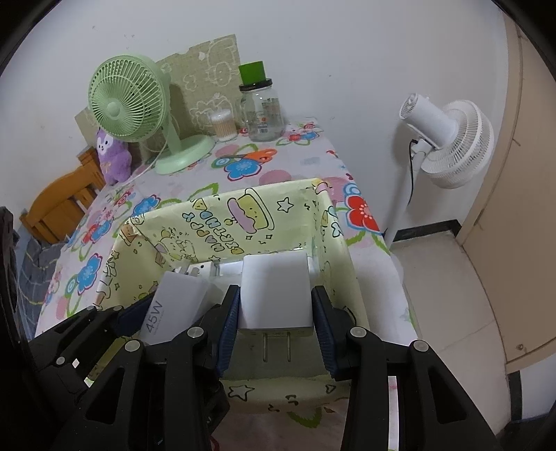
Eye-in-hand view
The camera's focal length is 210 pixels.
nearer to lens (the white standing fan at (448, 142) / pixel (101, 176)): the white standing fan at (448, 142)
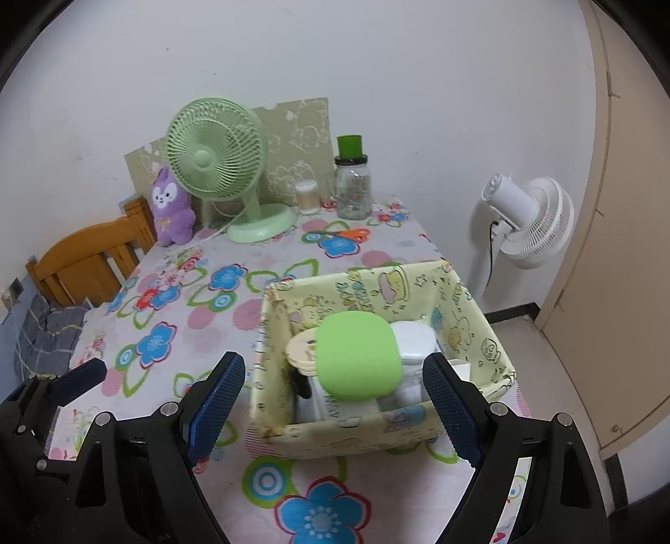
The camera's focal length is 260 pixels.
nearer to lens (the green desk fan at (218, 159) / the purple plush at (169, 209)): the green desk fan
